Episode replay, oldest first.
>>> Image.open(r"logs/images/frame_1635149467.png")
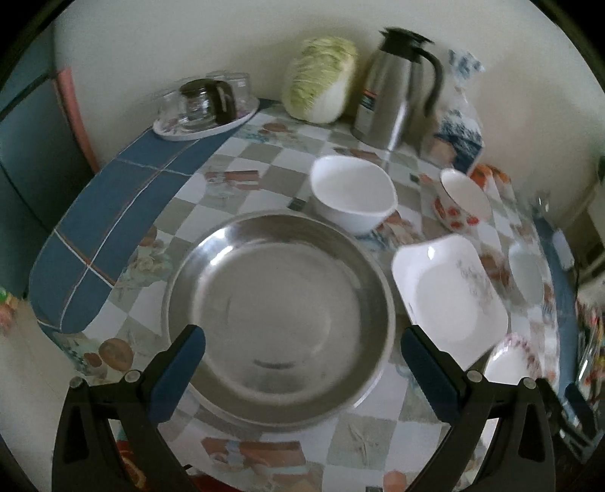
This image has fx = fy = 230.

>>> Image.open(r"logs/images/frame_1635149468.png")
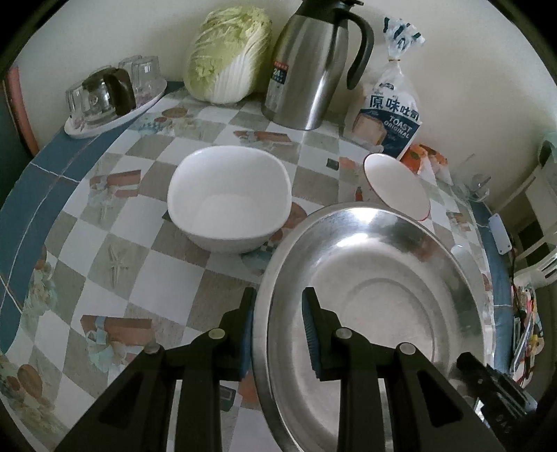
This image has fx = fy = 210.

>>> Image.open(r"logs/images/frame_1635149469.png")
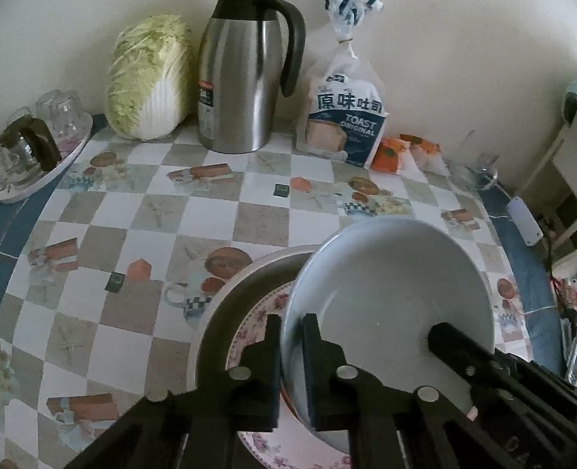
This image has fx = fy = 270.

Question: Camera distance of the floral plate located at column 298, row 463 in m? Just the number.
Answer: 0.144

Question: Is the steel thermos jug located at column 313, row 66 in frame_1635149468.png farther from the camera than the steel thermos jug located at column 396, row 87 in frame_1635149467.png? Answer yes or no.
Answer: no

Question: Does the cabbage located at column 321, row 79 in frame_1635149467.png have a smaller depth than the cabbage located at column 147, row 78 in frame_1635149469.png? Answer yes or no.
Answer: no

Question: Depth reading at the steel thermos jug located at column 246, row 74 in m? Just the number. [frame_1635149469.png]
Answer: 0.313

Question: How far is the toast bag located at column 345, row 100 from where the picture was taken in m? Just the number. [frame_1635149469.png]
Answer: 0.340

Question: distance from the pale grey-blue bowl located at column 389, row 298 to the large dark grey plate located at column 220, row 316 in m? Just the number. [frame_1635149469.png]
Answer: 0.123

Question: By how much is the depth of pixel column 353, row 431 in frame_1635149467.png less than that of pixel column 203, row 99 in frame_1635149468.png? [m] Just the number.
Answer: 0.149

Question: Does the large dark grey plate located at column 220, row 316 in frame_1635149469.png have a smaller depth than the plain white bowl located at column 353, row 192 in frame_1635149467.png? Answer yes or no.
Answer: yes

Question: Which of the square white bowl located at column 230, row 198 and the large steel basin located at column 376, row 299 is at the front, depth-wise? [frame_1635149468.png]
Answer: large steel basin

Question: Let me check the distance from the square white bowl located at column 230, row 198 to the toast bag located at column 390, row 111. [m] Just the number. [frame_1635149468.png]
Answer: 0.309

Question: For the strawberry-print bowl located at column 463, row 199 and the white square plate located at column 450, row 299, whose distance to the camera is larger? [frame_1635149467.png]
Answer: strawberry-print bowl

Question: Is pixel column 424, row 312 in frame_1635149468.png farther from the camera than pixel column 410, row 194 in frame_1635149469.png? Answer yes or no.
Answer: no

